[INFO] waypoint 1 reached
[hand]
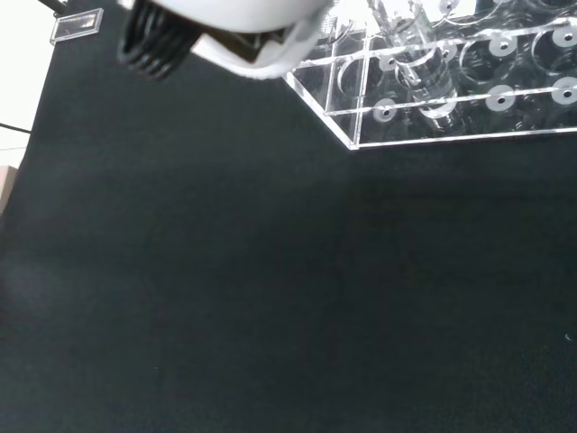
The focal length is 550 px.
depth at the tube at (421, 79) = 20.8 centimeters
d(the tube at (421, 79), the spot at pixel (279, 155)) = 8.4 centimeters
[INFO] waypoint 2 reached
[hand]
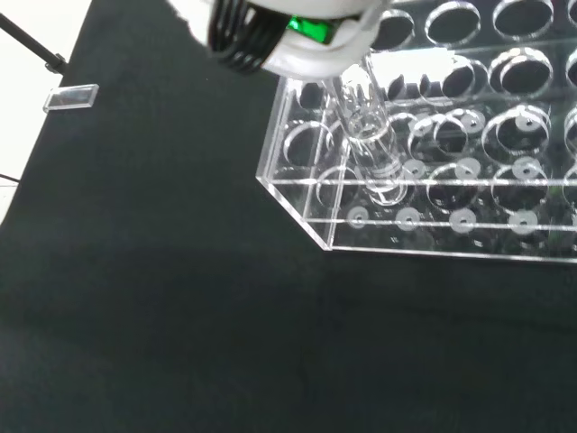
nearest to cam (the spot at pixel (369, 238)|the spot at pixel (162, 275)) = the spot at pixel (369, 238)
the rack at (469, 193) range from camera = 24.6 centimeters
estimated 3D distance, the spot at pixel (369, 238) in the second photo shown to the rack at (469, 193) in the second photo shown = 4.9 centimeters
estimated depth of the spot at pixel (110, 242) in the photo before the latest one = 30.4 centimeters
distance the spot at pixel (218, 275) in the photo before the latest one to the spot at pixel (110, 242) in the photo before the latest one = 7.7 centimeters
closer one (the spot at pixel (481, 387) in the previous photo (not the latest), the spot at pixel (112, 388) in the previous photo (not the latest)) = the spot at pixel (481, 387) in the previous photo (not the latest)
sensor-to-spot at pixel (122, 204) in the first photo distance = 30.9 centimeters
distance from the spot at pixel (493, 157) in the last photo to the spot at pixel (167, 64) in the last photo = 22.4 centimeters
